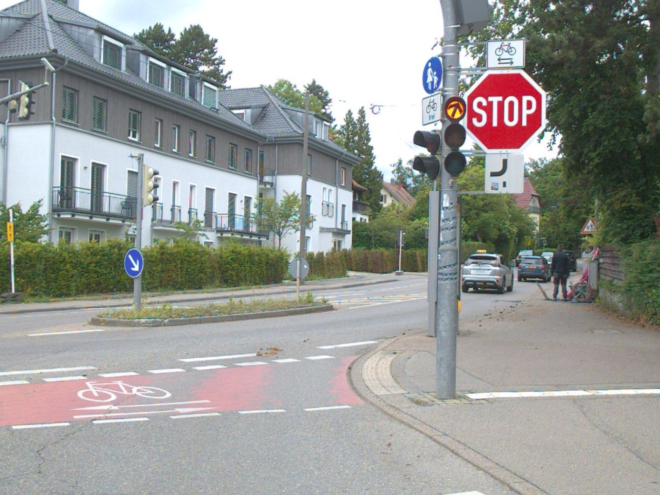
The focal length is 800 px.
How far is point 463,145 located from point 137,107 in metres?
34.9

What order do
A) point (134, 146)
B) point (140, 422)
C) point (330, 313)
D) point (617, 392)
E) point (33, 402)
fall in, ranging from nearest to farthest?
point (140, 422) < point (33, 402) < point (617, 392) < point (330, 313) < point (134, 146)

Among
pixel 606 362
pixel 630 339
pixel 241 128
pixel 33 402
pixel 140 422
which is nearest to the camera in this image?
pixel 140 422

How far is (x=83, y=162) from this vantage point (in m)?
36.9

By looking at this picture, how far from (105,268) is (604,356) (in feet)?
71.4

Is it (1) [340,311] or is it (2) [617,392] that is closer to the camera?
(2) [617,392]

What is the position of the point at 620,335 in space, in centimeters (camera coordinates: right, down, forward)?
(541, 156, 1498)

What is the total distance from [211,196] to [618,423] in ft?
138

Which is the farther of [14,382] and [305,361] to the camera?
[305,361]

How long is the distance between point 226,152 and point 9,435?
44.0 m

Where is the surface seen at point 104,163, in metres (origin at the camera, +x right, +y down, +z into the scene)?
(-10.89, -3.85, 38.40)

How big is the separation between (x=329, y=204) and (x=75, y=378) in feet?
183

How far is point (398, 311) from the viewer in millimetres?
21897

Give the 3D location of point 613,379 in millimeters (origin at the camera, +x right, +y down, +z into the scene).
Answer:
(3615, 1604, 10241)

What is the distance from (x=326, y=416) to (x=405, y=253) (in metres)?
56.3

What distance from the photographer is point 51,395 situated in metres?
8.50

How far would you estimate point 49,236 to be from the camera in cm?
3483

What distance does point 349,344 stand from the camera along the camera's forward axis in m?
14.0

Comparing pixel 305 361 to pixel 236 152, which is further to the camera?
pixel 236 152

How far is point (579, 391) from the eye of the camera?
9225mm

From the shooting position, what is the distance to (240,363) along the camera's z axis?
1134 centimetres

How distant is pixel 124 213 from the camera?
39.9 m

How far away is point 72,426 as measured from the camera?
698 cm
